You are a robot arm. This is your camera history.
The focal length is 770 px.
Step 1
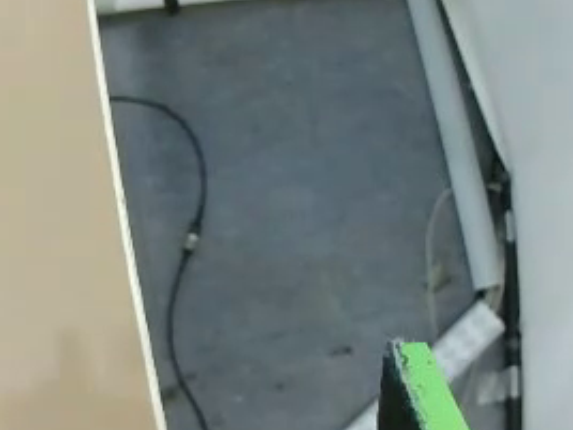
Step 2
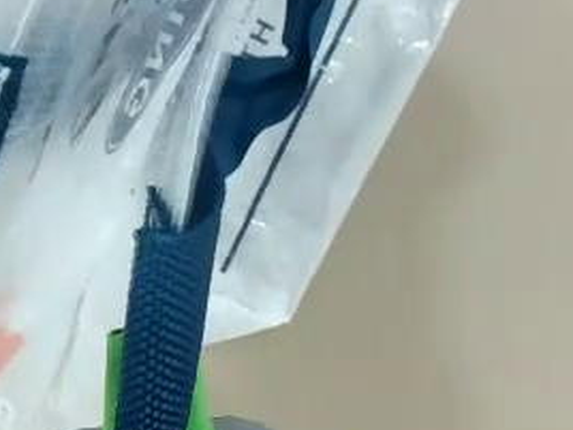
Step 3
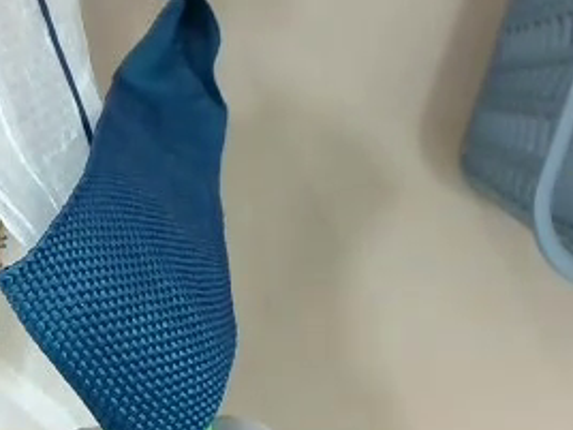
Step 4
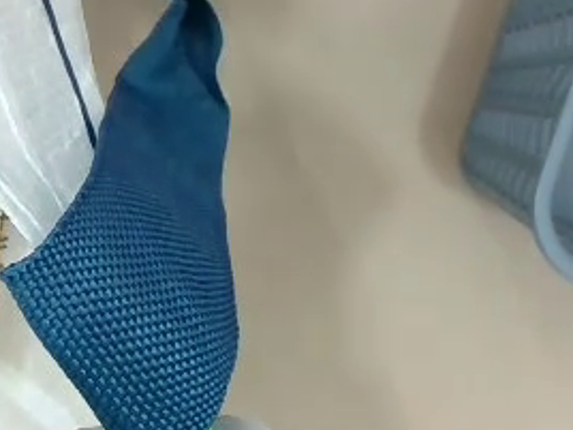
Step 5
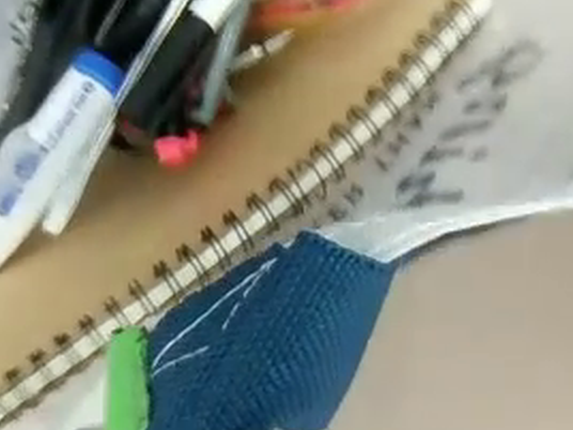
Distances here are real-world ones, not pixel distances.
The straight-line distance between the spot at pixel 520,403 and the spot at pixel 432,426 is 0.05 m.
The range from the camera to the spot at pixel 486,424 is 0.38 m.
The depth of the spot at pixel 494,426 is 0.38 m.
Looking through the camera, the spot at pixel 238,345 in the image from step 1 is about 1.17 m away.
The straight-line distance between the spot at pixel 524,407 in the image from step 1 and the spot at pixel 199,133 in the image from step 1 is 0.70 m.
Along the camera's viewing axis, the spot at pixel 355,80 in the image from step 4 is 0.34 m out.
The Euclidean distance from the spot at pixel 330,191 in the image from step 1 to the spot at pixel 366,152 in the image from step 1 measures 0.09 m.
